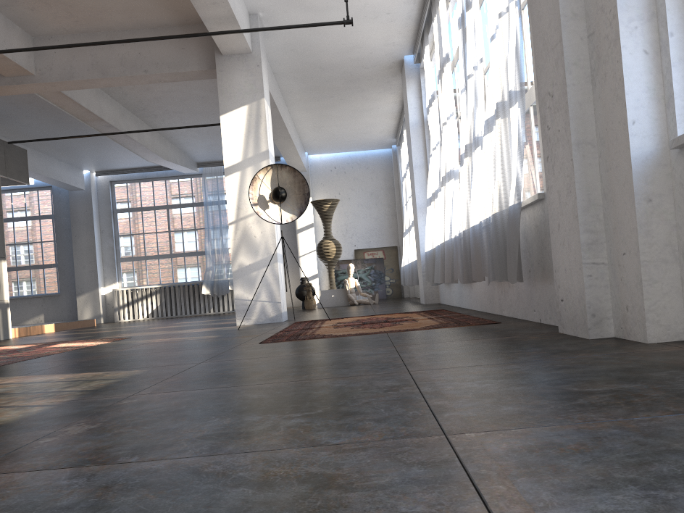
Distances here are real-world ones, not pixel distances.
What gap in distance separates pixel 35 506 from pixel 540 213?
3647 mm

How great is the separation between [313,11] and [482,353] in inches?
263

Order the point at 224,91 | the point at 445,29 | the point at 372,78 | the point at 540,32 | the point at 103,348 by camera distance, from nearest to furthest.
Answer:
1. the point at 540,32
2. the point at 103,348
3. the point at 445,29
4. the point at 224,91
5. the point at 372,78

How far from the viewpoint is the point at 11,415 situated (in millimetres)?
2309

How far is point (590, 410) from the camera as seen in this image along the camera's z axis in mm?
1542

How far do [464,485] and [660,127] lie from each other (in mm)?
2303

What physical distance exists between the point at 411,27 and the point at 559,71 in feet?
20.8

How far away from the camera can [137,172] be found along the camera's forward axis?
17111 mm

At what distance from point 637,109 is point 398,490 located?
92.3 inches

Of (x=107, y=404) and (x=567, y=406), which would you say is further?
(x=107, y=404)

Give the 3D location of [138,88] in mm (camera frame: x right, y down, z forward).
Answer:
(-3371, -2791, 10887)

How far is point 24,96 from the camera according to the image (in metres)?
10.9

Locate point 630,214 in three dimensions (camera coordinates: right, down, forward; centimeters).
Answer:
(129, -19, 284)

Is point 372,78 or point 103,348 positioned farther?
point 372,78

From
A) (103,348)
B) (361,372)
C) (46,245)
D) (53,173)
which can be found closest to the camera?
(361,372)

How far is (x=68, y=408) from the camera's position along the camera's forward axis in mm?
2363

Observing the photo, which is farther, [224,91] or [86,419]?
[224,91]

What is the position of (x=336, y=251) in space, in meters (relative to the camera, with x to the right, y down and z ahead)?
(-0.11, -0.10, 13.89)

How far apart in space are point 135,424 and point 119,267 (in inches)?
639

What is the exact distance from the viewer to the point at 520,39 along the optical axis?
4.25 metres

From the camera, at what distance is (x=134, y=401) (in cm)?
240

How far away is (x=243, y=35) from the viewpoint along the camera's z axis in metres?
7.78

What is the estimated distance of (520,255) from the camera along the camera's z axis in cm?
443
